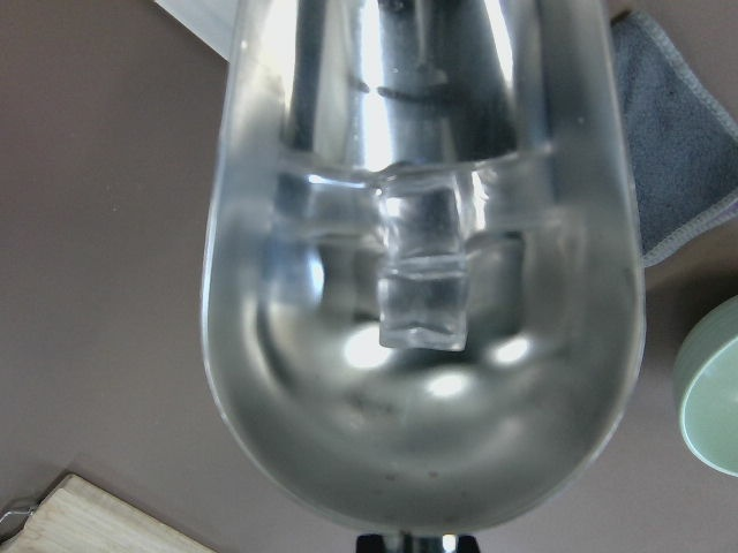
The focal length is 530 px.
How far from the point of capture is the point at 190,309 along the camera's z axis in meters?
0.372

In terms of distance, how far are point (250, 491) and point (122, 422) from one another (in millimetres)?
124

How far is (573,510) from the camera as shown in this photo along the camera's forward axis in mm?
444

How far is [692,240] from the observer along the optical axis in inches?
12.29

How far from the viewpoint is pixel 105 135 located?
31.3 cm

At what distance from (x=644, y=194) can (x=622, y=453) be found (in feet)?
0.709

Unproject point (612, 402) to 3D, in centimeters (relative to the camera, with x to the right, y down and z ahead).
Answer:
(8.6, 4.5, 18.8)

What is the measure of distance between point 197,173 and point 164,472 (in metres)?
0.284

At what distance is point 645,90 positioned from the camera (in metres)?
0.267

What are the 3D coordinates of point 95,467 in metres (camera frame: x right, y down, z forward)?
(-0.242, 0.169, 0.467)

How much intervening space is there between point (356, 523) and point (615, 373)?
0.357 feet

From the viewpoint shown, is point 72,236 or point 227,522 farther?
point 227,522

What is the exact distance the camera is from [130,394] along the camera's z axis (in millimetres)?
419

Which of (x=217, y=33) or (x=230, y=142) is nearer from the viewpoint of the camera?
(x=230, y=142)

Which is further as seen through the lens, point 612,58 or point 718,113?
point 718,113

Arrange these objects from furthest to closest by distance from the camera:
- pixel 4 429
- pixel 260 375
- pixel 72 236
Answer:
pixel 4 429
pixel 72 236
pixel 260 375

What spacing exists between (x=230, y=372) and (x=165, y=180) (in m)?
0.187

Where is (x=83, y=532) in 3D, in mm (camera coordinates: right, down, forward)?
(-264, 238, 489)

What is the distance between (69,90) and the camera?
0.301 m

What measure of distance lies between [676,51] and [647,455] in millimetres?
294

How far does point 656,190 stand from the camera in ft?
0.967

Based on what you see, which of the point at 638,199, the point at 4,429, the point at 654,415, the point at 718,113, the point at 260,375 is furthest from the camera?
the point at 4,429

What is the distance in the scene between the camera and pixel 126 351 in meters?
0.397
